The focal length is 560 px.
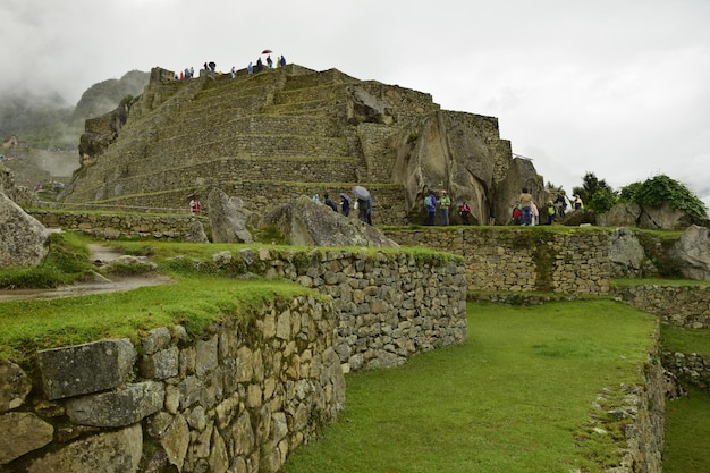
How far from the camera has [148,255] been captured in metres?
7.70

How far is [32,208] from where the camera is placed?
540 inches

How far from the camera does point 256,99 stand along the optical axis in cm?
3394

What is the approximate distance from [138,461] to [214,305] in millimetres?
1520

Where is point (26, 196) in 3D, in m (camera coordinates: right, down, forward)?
(-8.74, -1.06, 14.98)

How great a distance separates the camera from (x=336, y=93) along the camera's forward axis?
1312 inches

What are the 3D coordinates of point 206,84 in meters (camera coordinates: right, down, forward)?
(-11.10, -11.40, 42.22)

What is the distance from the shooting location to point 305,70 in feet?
129

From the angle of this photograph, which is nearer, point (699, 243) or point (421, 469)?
point (421, 469)

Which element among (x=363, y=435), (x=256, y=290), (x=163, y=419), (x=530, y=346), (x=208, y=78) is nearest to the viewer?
(x=163, y=419)

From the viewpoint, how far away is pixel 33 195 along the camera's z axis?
52.1 ft

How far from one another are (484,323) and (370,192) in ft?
35.3

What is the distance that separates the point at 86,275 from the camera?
20.5ft

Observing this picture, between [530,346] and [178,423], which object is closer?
[178,423]

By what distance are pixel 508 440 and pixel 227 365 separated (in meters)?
3.93

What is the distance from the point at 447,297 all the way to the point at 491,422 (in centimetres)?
597

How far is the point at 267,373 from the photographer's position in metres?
5.52

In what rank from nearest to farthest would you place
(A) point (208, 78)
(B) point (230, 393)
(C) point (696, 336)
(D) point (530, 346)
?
1. (B) point (230, 393)
2. (D) point (530, 346)
3. (C) point (696, 336)
4. (A) point (208, 78)

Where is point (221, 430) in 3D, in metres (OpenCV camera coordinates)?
(-1.06, 1.54, 4.47)

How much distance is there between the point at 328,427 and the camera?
704 cm

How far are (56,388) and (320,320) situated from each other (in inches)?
167

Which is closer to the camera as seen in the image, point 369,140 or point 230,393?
point 230,393

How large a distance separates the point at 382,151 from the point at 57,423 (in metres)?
27.3
